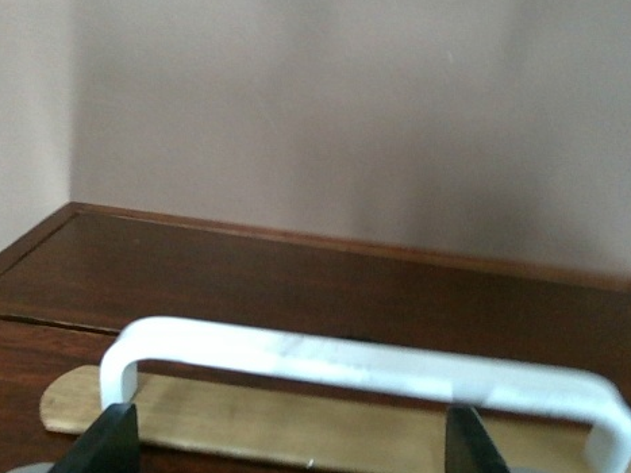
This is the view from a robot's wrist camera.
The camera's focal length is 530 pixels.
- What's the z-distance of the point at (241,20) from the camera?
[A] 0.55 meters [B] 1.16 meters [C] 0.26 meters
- [C] 0.26 meters
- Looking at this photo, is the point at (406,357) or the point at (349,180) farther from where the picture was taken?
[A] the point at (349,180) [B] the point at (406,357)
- [A] the point at (349,180)
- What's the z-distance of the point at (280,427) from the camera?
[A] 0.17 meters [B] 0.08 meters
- [A] 0.17 meters
